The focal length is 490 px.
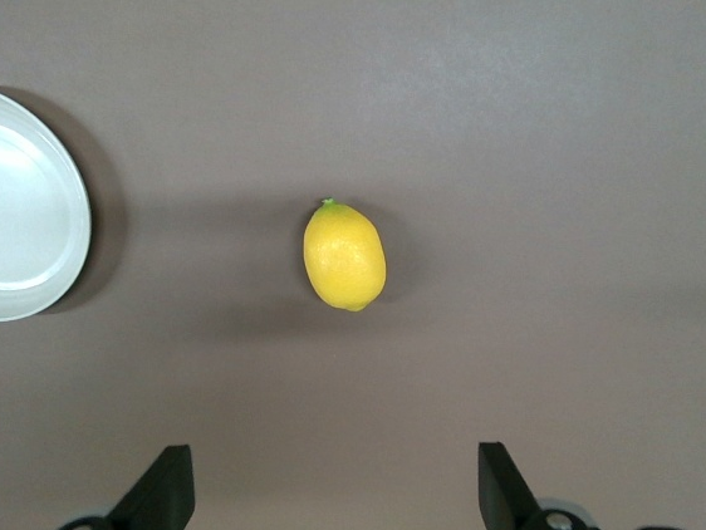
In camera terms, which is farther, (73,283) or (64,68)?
(73,283)

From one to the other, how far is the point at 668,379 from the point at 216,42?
1.612 feet

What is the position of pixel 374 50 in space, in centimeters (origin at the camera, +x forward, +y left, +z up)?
(38.1, -1.7, 16.7)

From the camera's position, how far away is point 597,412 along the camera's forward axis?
448 millimetres

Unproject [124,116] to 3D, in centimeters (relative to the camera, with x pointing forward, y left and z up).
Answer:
(40.5, 18.7, 12.2)

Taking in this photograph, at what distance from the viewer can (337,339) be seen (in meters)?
0.445

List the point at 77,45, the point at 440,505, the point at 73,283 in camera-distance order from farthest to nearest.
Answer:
1. the point at 440,505
2. the point at 73,283
3. the point at 77,45

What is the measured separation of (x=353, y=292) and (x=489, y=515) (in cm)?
24.7

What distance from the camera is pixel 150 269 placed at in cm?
43.9

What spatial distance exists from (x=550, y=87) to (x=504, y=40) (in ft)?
0.169

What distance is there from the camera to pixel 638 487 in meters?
0.467

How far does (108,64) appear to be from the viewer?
396 millimetres

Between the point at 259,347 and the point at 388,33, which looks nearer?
the point at 388,33

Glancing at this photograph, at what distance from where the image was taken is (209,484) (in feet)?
1.621

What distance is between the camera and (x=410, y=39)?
37.7 cm

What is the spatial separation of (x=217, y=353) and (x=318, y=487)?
0.565ft

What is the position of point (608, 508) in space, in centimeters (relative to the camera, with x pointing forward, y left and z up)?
(47.5, -25.8, -24.6)

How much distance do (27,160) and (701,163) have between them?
0.558 m

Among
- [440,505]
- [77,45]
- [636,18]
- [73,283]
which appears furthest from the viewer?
[440,505]

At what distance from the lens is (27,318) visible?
1.503ft

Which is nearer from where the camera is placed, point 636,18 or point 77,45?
point 636,18

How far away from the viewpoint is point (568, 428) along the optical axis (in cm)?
45.4

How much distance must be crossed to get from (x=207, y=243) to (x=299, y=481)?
255 millimetres
